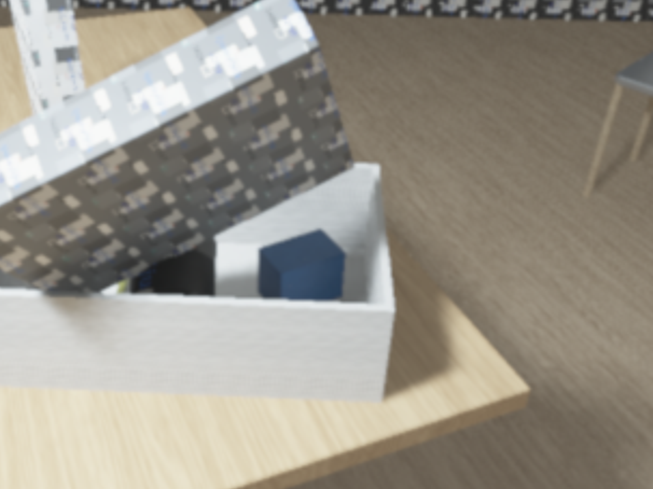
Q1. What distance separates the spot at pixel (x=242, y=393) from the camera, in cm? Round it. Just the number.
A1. 74

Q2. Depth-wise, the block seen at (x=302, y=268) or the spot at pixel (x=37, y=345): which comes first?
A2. spot at pixel (x=37, y=345)

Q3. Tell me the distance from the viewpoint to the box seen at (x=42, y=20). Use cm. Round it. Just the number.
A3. 89

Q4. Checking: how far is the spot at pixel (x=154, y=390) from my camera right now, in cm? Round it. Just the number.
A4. 73

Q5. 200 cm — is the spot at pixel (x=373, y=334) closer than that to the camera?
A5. Yes

